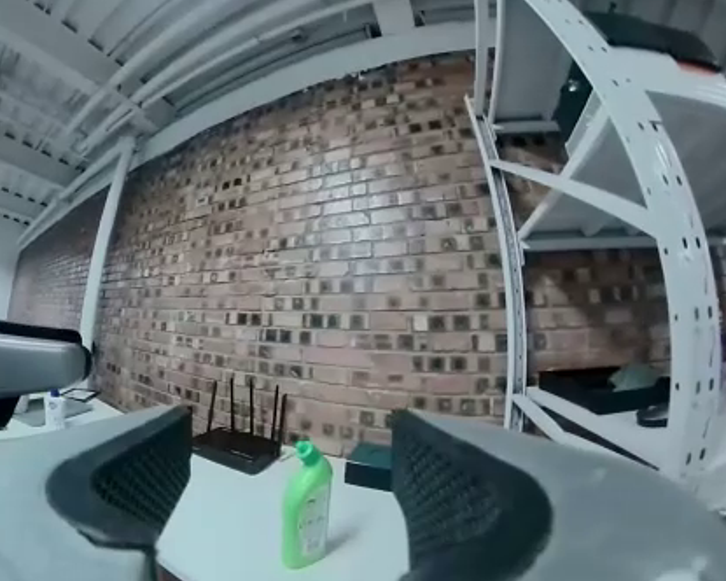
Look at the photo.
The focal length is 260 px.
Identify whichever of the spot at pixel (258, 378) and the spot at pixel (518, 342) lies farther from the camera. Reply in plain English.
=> In this photo, of the spot at pixel (258, 378) and the spot at pixel (518, 342), the more distant one is the spot at pixel (258, 378).
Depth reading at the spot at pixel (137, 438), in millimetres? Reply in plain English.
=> The depth of the spot at pixel (137, 438) is 49 mm.
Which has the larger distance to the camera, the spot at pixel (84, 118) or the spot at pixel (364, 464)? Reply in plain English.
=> From the camera's viewpoint, the farther of the spot at pixel (84, 118) and the spot at pixel (364, 464) is the spot at pixel (84, 118).
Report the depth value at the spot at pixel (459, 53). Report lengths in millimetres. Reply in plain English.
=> Measured from the camera, the spot at pixel (459, 53) is 966 mm away.
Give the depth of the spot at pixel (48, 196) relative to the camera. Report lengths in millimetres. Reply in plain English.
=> The distance between the lens and the spot at pixel (48, 196) is 1952 mm.
